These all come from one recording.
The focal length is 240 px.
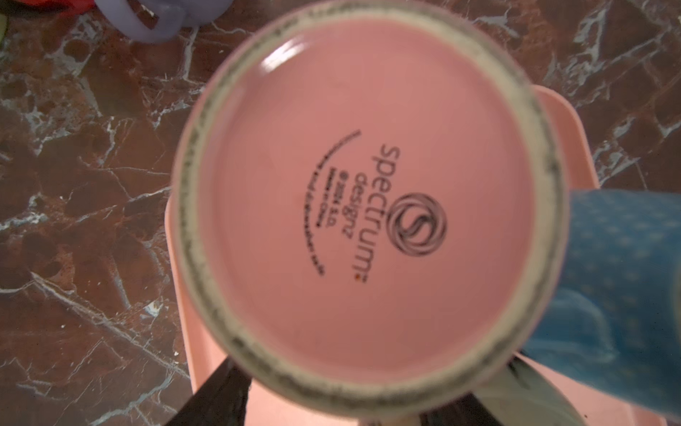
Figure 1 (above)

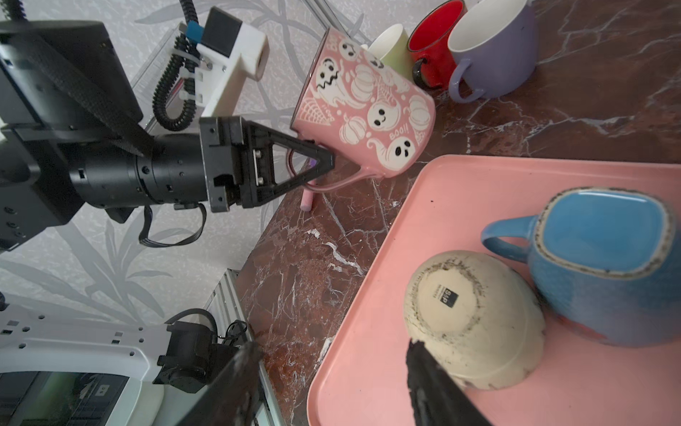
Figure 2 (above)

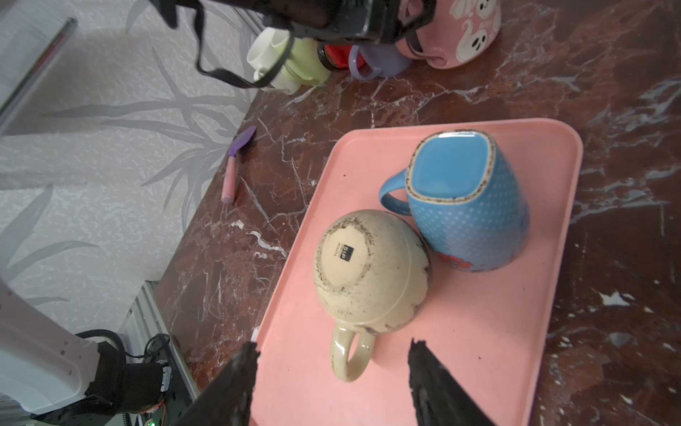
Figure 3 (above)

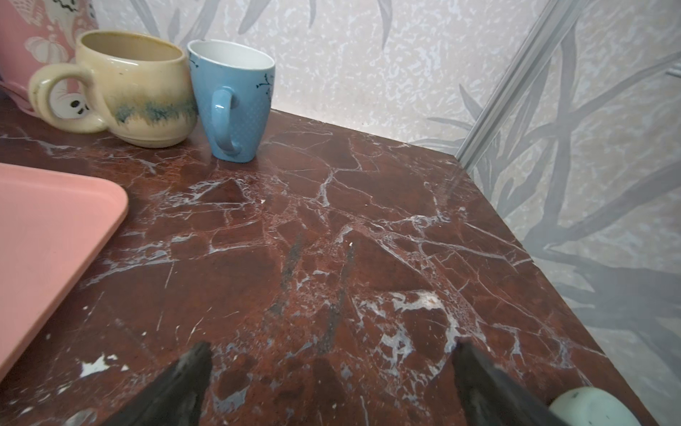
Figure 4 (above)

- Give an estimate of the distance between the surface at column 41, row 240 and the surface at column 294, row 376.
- 19.5 cm
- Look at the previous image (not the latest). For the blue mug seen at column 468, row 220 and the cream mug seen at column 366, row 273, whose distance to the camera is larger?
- the cream mug
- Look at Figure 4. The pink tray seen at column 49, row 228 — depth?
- 16.7 cm
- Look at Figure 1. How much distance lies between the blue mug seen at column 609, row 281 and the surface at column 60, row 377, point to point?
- 29.7 cm
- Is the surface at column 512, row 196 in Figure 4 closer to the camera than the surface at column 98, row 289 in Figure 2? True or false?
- true
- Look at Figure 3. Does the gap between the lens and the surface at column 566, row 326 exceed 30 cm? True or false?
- false
